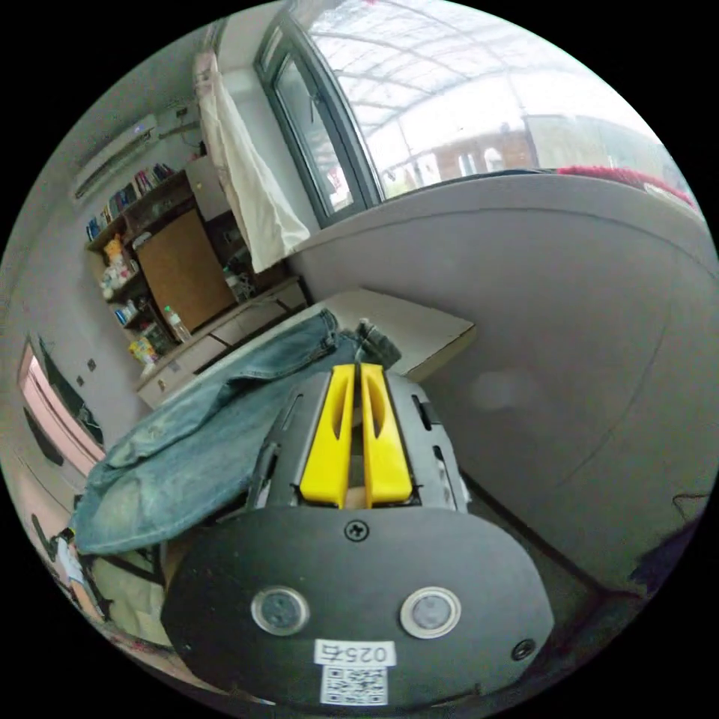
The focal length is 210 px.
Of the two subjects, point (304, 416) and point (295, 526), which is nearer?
point (295, 526)

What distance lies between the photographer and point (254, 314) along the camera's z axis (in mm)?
1142

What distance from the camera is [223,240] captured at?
3.865ft

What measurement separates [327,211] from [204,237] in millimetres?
816

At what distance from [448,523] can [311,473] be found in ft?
0.143

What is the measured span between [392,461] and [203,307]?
1.519m

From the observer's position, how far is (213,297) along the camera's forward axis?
3.666 ft

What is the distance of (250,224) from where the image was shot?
81.8cm

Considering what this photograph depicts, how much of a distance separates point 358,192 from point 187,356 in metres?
1.299

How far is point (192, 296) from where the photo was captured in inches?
41.26

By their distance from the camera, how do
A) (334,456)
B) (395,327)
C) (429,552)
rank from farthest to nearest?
(395,327)
(334,456)
(429,552)

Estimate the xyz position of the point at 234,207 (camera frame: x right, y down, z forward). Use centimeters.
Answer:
(-62.8, -79.0, 75.3)

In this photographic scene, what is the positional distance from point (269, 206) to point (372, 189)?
534 millimetres

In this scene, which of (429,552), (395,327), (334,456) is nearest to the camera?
(429,552)

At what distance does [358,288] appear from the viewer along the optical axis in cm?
65.9

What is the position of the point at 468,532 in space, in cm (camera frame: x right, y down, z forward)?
(2.8, 4.3, 4.1)

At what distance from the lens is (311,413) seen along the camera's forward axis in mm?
83

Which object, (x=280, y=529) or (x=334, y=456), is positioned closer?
(x=280, y=529)

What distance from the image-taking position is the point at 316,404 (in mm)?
87

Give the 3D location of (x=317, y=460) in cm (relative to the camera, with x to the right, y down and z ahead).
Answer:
(-1.5, 3.1, 6.6)

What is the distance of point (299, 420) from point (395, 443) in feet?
0.124

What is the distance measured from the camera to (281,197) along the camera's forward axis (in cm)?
91.1
